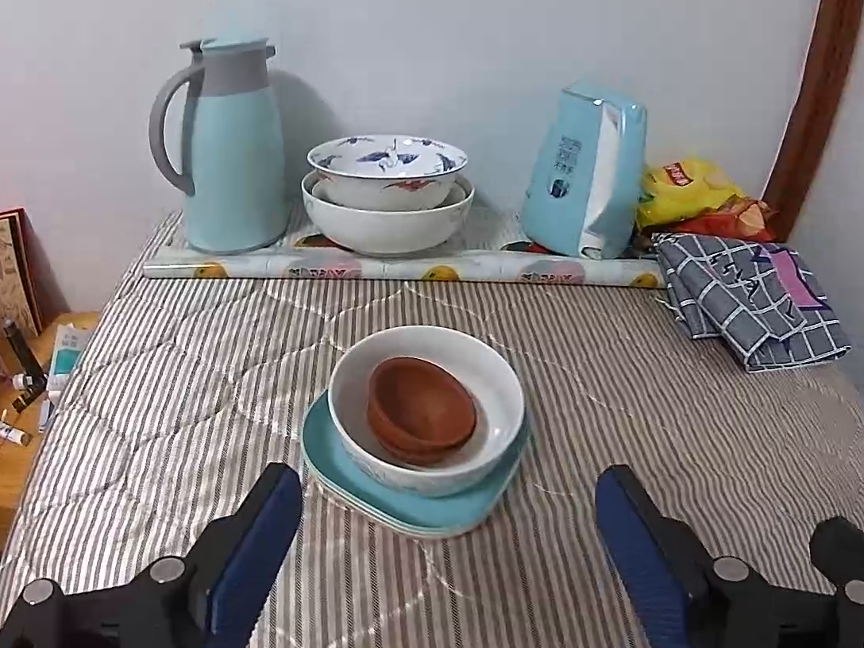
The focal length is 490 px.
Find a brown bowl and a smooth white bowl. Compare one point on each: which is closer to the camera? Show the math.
Brown bowl: at (423, 417), depth ~ 31.7 cm
Smooth white bowl: at (361, 230), depth ~ 47.6 cm
Depths: 31.7 < 47.6
Closer: brown bowl
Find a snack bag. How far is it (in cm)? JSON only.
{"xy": [688, 187], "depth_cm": 60.3}
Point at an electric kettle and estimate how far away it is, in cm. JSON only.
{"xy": [229, 180], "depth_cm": 46.5}
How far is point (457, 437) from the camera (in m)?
0.298
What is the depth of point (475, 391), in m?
0.337
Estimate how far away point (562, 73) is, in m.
0.572
